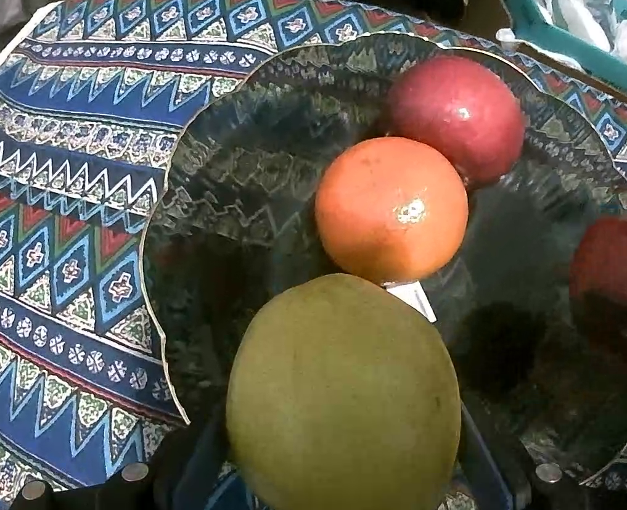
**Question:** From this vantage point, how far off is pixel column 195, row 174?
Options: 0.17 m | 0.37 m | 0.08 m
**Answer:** 0.17 m

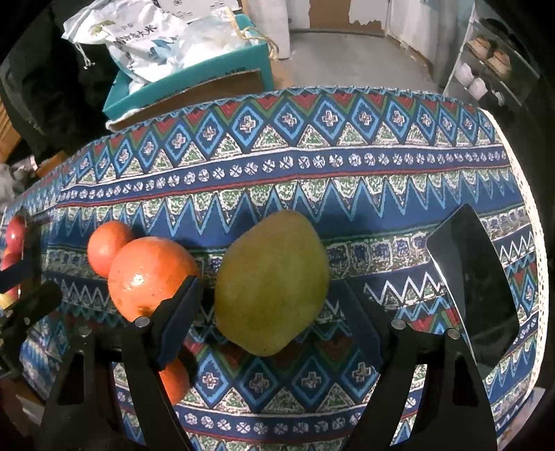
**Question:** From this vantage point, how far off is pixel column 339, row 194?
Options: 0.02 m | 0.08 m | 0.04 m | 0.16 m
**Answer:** 0.16 m

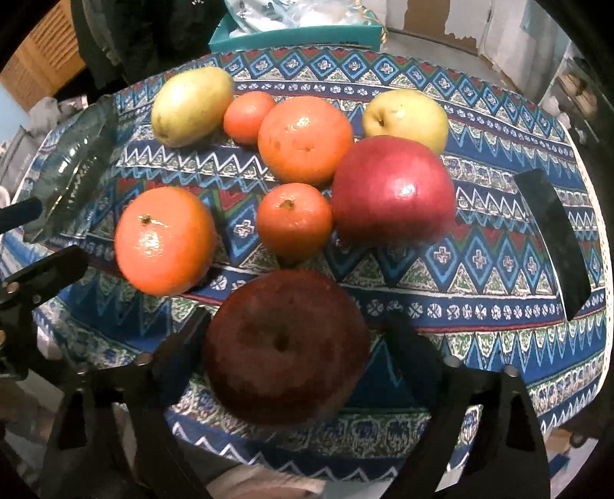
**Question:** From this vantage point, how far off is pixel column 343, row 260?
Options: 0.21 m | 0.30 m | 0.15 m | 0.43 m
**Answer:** 0.15 m

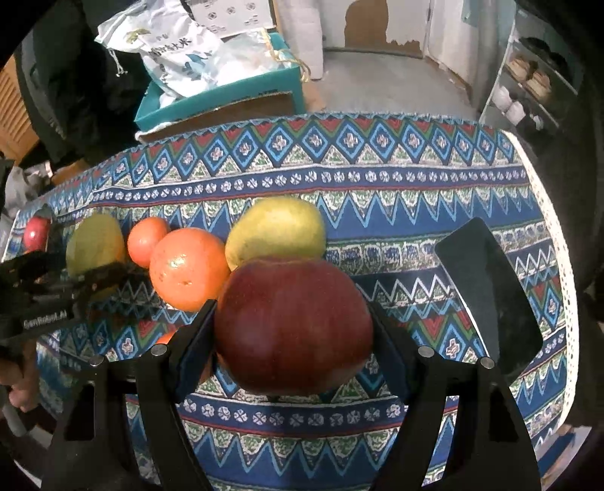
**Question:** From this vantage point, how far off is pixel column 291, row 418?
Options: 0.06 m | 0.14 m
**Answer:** 0.14 m

